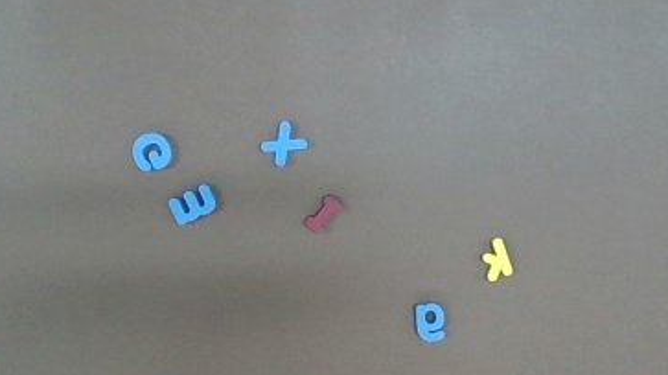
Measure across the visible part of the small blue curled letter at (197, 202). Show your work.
Real size ≈ 3.9 cm
Edges: (172, 214), (214, 195)
Size in pixels = √((214 − 172)² + (214 − 195)²) = 46 px
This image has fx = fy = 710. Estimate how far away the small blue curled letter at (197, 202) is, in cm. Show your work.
Depth = focal length × real size / size in pixels = 710 × 3.9 / 46 = 60.2 cm
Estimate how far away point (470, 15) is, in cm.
59.2
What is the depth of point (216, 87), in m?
0.592
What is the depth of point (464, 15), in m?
0.592
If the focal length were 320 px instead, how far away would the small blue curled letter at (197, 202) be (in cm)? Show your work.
Depth = focal length × real size / size in pixels = 320 × 3.9 / 46 = 27.1 cm
